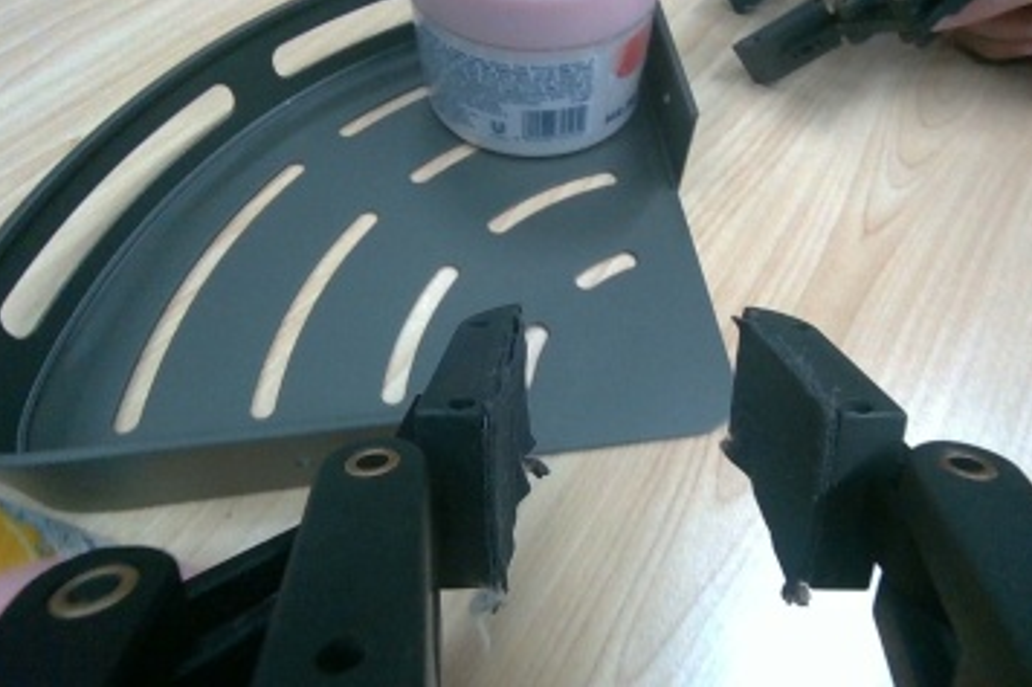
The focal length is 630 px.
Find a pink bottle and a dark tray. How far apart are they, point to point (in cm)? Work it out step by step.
Pink bottle: pixel (534, 56), depth: about 21.3 cm
Dark tray: pixel (630, 384), depth: about 20.9 cm
Offset in the image plane: about 11.5 cm
Depth offset = 21.3 - 20.9 = 0.4 cm
Total distance = sqrt(offset in the image plane^2 + depth offset^2) = sqrt(11.5^2 + 0.4^2) = 11.5 cm
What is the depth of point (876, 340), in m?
0.223
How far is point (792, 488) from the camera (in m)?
0.084
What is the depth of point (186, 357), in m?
0.205
